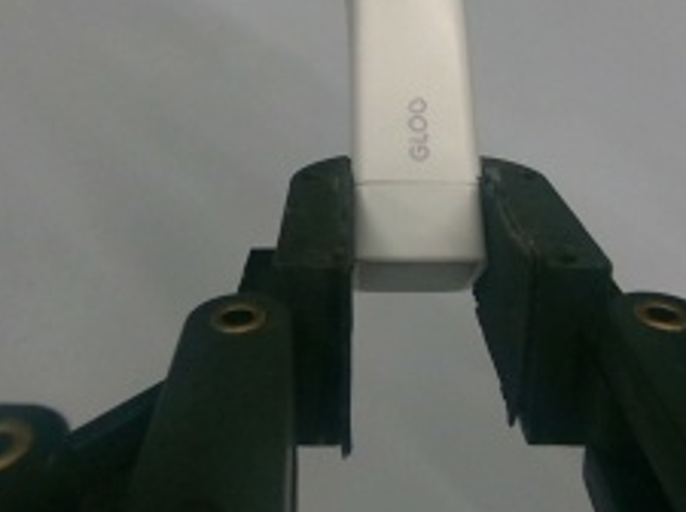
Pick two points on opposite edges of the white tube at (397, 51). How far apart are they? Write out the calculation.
Real size ≈ 1.6 cm
Opposite edges: (352, 54), (465, 48)
Size in pixels = √((465 - 352)² + (54 - 48)²) = 113 px
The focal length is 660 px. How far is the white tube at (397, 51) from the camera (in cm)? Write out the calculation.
Distance from the camera = focal length × real size / size in pixels = 660 × 1.6 / 113 = 9.3 cm
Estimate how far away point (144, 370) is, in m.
0.19
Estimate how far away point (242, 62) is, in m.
0.28
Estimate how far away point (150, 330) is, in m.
0.20
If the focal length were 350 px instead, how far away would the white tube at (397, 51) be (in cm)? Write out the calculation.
Distance from the camera = focal length × real size / size in pixels = 350 × 1.6 / 113 = 5.0 cm
